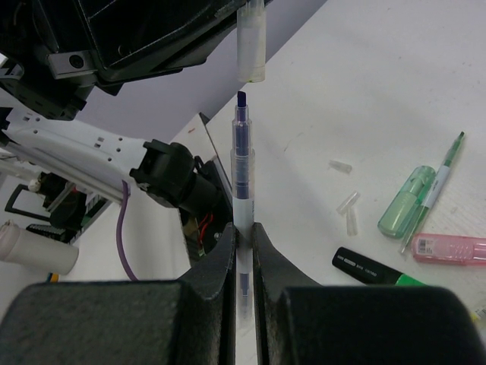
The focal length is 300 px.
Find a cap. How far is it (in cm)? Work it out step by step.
Position in the image: (250, 46)
Opposite edges: (237, 41), (266, 41)
Apparent size = 266 - 237 = 29 px
Actual size ≈ 1.0 cm
Depth = focal length · actual size / apparent size = 300 · 1.0 / 29 = 10.3 cm
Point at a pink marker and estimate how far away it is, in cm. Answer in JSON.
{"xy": [448, 248], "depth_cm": 26.8}
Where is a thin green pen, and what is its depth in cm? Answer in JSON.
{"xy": [442, 175], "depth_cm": 30.4}
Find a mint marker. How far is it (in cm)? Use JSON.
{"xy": [406, 201], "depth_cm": 31.0}
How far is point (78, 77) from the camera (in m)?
0.141
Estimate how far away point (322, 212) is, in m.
0.385
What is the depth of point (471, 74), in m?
0.341
